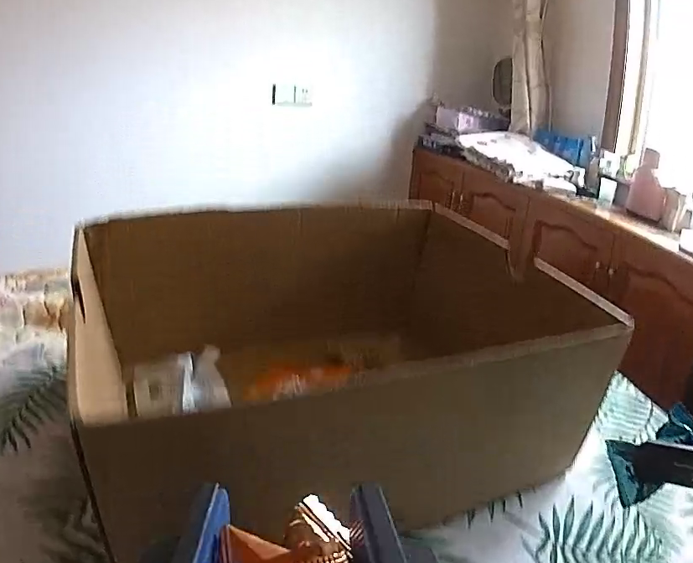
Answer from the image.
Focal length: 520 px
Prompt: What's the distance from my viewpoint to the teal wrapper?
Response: approx. 205 mm

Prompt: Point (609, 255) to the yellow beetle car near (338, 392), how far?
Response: not in frame

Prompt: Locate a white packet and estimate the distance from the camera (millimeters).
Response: (180, 385), 330 mm

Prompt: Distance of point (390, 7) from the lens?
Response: approx. 1998 mm

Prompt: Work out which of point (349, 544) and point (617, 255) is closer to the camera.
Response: point (349, 544)

